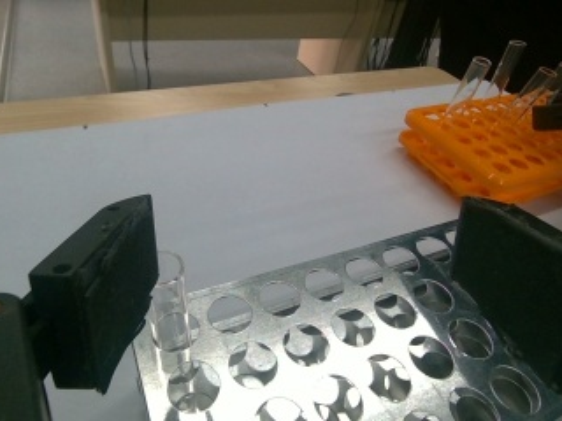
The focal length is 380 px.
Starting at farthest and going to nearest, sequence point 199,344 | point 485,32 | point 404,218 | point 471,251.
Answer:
point 485,32 → point 404,218 → point 199,344 → point 471,251

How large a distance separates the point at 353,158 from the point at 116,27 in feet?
4.322

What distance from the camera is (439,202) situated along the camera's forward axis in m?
0.364

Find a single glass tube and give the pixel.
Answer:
[167, 304]

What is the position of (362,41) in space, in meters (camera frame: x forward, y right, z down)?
(1.731, 0.368, -0.765)

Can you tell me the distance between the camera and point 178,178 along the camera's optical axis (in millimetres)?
332

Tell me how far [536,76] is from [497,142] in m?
0.063

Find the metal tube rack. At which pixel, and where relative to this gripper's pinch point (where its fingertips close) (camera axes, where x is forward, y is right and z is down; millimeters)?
(350,323), offset (54, 25, 47)

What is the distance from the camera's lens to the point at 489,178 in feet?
1.067

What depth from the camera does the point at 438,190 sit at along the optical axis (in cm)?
37.8

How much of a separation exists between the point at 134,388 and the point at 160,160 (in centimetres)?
20.6

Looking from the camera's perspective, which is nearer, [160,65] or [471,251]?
[471,251]

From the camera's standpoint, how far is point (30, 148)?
33.0cm

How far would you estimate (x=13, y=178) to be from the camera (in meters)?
0.299

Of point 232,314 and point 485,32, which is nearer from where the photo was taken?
point 232,314

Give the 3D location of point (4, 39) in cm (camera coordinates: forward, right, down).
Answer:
(204.7, -154.3, -95.6)

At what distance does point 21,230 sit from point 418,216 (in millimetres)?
317

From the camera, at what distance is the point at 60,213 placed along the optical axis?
0.280 meters

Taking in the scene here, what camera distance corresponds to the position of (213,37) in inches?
59.23
